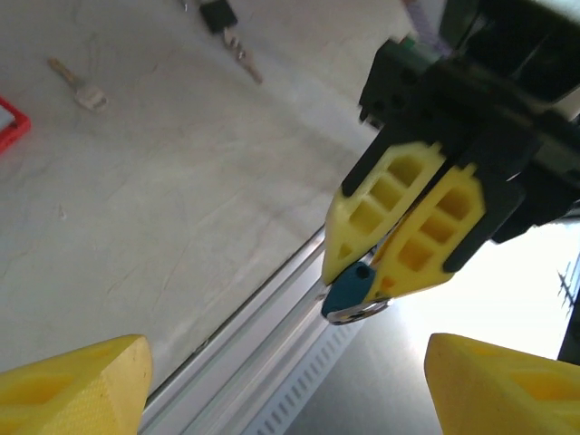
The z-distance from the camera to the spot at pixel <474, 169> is 0.128 m.
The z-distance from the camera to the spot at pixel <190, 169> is 0.346 m.
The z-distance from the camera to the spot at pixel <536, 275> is 0.737 m.
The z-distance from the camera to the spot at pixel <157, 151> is 0.330 m.
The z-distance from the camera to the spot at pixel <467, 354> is 0.076 m.
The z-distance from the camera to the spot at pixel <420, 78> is 0.140 m.
